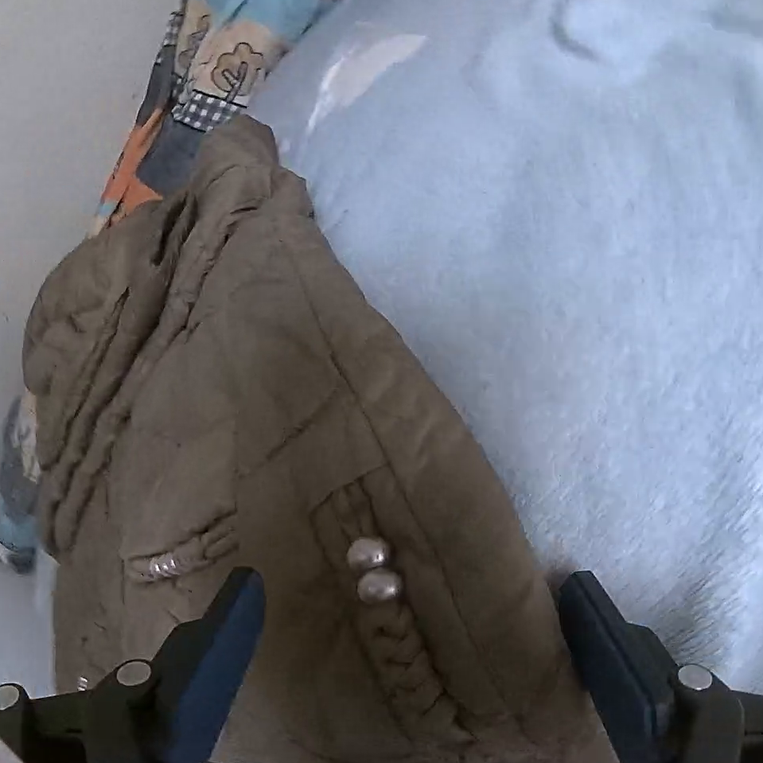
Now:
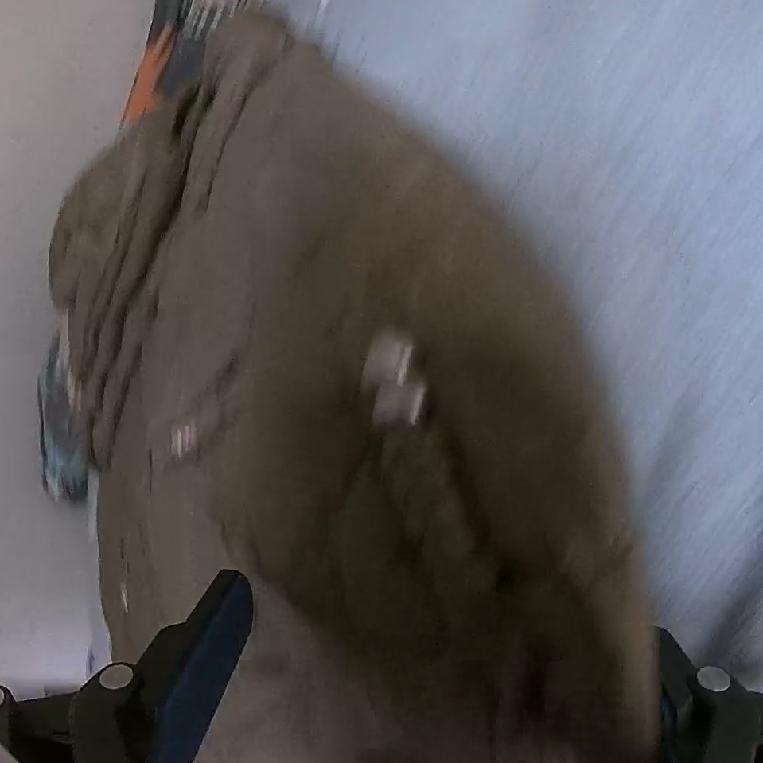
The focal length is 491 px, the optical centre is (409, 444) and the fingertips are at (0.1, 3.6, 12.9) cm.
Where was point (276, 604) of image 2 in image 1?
[253, 710]
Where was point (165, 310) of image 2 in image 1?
[139, 427]
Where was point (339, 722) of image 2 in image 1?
out of view
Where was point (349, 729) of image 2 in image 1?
out of view
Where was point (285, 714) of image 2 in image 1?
out of view
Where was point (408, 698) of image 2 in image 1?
out of view
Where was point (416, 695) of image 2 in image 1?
out of view
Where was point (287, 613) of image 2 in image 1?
[263, 716]
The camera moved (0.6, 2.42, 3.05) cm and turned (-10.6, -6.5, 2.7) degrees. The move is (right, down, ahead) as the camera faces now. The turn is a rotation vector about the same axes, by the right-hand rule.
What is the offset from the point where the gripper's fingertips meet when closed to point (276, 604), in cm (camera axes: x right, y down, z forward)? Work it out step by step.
Same point in image 1: (253, 710)
Lens distortion: too large to triangulate
Depth ~ 15.0 cm
Right of the camera ~ -4.3 cm
Down from the camera ~ 5.2 cm
Offset = (right, down, depth) - fingertips = (-4.3, 5.2, 15.0) - (0.1, 3.6, 12.9) = (-4.4, 1.6, 2.1) cm
Between the fingers? no
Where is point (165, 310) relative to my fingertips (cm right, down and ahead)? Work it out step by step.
Same point in image 1: (139, 427)
Lens distortion: too large to triangulate
Depth ~ 26.9 cm
Right of the camera ~ -15.2 cm
Down from the camera ~ -8.3 cm
Offset = (right, down, depth) - fingertips = (-15.2, -8.3, 26.9) - (0.1, 3.6, 12.9) = (-15.3, -11.9, 14.0) cm
Between the fingers? no
